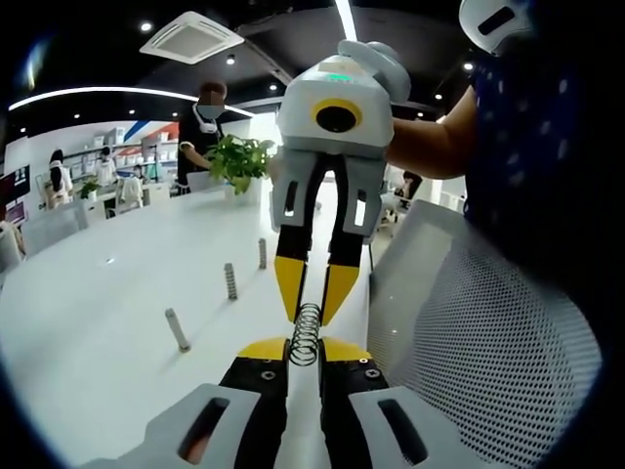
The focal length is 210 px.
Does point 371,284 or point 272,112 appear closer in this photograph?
point 371,284

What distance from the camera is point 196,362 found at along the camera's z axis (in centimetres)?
17.5

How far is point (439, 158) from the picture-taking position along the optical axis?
24.8 centimetres

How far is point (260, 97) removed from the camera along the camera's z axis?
3.928m

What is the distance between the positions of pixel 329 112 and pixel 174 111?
17.545 ft

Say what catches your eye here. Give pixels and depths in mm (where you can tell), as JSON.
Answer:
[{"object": "grey mesh chair", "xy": [479, 331]}, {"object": "spring", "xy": [307, 333], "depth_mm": 117}]

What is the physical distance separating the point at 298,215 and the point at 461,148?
0.951 ft

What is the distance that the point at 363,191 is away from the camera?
0.142 m

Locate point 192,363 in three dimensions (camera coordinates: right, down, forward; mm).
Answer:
(-126, 133, 171)

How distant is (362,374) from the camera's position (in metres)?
0.069

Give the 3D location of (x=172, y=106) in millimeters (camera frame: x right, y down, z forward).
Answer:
(-3139, -3127, 3202)

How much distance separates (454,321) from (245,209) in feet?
2.681

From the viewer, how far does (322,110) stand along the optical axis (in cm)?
9.8

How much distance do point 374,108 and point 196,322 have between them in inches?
11.51

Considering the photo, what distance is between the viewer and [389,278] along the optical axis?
0.325m

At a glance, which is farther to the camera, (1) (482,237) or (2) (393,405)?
(1) (482,237)

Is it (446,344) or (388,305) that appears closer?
(446,344)

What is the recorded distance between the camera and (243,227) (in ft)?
2.005
